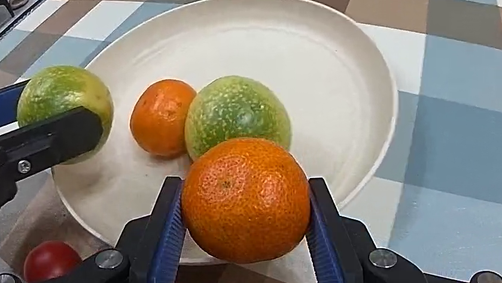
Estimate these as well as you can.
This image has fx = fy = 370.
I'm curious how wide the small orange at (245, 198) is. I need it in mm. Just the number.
37
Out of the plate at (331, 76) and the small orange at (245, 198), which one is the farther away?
plate
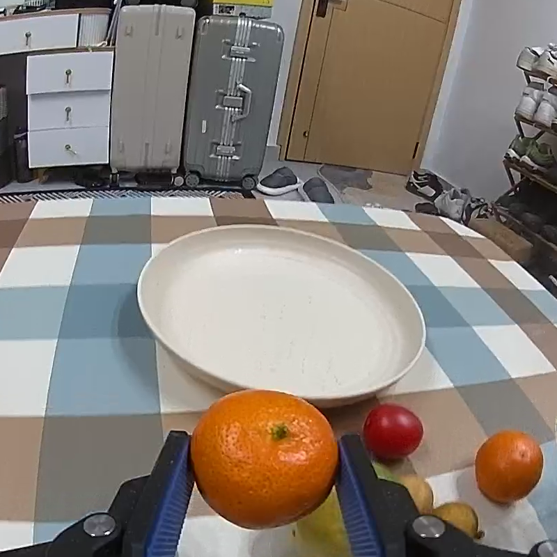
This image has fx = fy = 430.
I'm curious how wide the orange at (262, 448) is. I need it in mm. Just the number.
39
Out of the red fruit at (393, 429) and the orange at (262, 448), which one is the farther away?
red fruit
